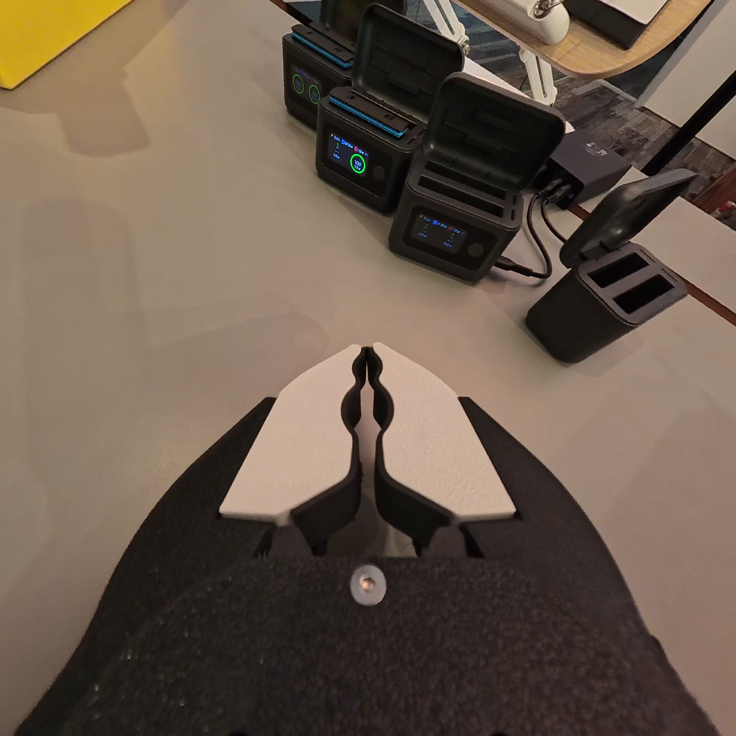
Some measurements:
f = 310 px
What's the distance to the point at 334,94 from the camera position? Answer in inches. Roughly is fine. 8 inches
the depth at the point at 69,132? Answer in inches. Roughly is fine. 9 inches
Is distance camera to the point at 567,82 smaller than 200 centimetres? Nope
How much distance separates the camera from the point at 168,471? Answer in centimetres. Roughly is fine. 13 centimetres
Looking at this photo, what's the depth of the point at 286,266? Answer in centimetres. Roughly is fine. 20 centimetres
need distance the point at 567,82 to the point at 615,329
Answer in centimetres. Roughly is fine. 365 centimetres
